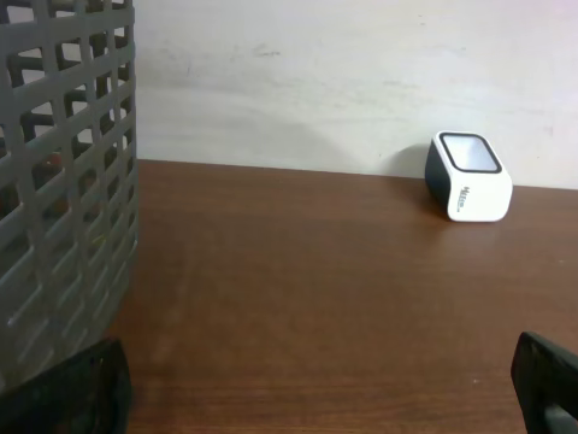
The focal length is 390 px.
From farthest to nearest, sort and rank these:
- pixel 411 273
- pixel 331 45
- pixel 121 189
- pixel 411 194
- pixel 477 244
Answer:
pixel 411 194 → pixel 331 45 → pixel 477 244 → pixel 411 273 → pixel 121 189

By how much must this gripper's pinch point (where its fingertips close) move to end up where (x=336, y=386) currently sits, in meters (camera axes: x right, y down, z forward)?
(0.028, 0.090, 0.189)

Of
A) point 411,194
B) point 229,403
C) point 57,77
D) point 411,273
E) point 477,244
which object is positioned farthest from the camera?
point 411,194

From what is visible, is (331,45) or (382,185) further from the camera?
(382,185)

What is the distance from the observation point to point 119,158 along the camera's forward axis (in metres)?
0.29

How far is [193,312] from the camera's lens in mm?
342

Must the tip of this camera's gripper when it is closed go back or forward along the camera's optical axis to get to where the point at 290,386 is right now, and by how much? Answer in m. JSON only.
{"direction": "forward", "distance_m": 0.188}

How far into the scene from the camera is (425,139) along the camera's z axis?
59.8 cm

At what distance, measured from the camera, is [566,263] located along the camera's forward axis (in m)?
0.44

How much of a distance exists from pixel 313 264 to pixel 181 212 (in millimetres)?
182

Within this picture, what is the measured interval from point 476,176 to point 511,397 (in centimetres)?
29.1

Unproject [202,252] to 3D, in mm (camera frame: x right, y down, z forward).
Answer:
(-89, 37, 420)

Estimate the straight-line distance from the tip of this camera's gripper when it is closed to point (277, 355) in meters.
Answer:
0.23

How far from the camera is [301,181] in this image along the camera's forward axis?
0.58 metres

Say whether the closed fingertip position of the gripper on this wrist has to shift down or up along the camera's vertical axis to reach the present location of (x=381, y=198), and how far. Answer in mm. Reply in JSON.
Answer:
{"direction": "up", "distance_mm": 61}

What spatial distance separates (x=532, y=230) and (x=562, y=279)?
0.11 metres

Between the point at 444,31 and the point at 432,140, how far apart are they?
149 millimetres

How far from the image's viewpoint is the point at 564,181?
0.63 meters

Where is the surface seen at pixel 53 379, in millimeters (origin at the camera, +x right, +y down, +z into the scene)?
(-45, 31, 78)

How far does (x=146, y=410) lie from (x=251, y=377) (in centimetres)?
7.1

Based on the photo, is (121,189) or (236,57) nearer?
(121,189)

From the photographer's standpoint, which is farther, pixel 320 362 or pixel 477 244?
pixel 477 244

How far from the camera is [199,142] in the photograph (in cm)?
61.6

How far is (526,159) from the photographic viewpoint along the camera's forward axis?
1.999 ft

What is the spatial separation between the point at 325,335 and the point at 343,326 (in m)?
0.02

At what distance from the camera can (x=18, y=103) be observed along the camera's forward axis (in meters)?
0.16

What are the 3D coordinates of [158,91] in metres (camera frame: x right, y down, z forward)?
(-0.186, -0.181, 0.578)
